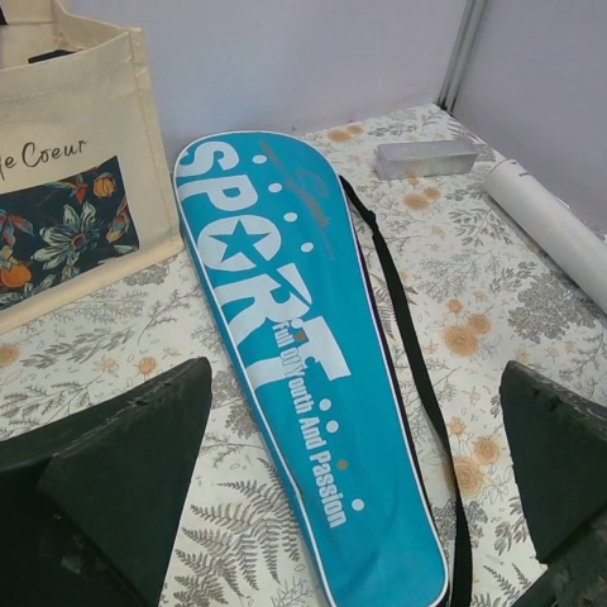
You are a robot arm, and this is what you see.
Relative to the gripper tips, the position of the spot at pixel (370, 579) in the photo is lower.
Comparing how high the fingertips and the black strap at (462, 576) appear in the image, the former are higher.
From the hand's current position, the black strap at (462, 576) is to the right.
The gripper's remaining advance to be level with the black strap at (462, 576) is 2 centimetres.
